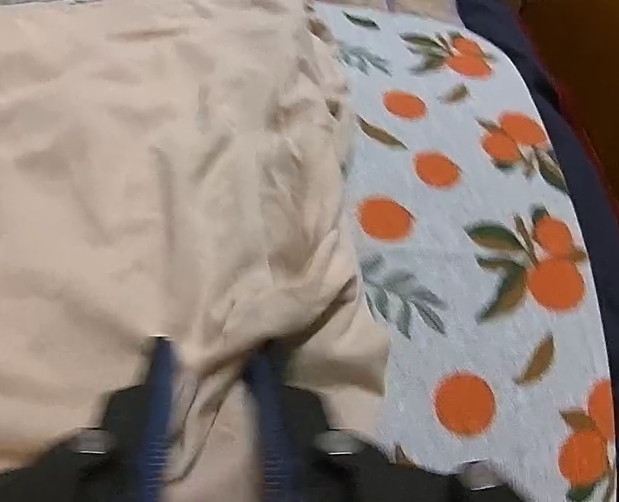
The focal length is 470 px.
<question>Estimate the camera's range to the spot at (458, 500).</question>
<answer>The camera depth at the spot at (458, 500) is 73 millimeters.</answer>
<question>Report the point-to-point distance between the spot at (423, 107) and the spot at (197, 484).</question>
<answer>Measured in 3D, the distance from the spot at (423, 107) to the spot at (197, 484) is 191 millimeters.</answer>
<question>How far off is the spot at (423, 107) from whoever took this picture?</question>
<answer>From the viewpoint of this photo, the spot at (423, 107) is 221 millimeters away.</answer>
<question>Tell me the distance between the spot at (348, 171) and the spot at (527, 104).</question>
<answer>Measured point to point, the spot at (348, 171) and the spot at (527, 104) are 127 millimeters apart.</answer>
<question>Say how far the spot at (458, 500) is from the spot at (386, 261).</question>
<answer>Taking depth into account, the spot at (458, 500) and the spot at (386, 261) are 104 millimeters apart.</answer>
